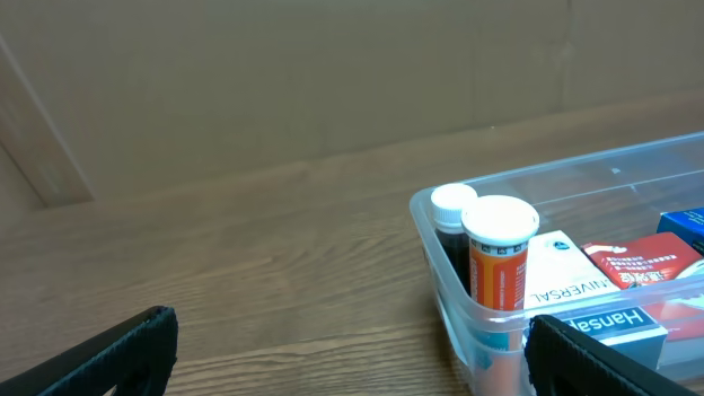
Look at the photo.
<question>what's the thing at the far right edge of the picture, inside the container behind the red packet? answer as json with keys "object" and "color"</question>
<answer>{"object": "small box", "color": "blue"}</answer>
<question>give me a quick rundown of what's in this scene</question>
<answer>a clear plastic container sits on a wood-grain surface at the right, holding an orange tube with a white lid, a dark white-capped bottle and a few small boxes or packets. the rest of the surface is mostly empty, with a plain beige-brown panel behind it. two black gripper fingers poke in from the bottom of the picture.</answer>
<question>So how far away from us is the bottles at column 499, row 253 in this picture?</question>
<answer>16.3 centimeters</answer>
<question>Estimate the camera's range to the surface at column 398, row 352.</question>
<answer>27.6 centimeters</answer>
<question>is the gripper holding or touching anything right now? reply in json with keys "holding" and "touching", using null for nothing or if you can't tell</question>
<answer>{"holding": null, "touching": null}</answer>
